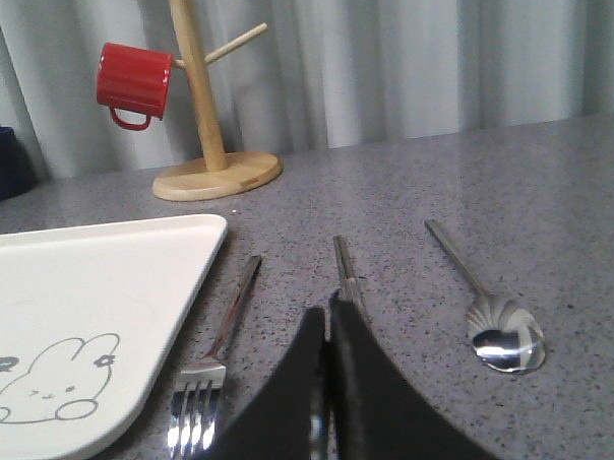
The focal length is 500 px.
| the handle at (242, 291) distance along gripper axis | 197 millimetres |
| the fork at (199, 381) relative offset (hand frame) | left 63 millimetres, down 95 millimetres, forward 100 millimetres |
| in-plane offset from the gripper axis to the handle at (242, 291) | left 58 millimetres, down 103 millimetres |
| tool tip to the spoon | 172 millimetres |
